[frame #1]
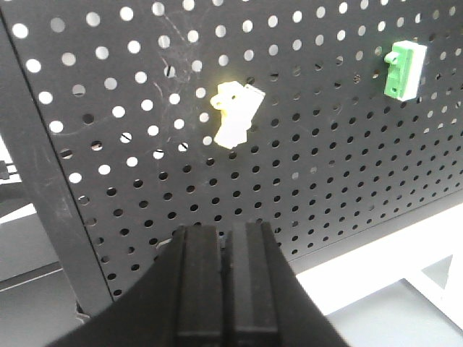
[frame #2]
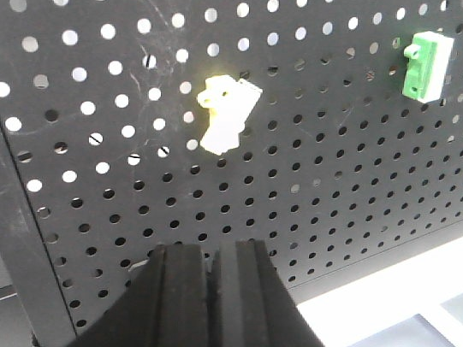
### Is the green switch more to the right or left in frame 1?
Right

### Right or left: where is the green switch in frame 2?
Right

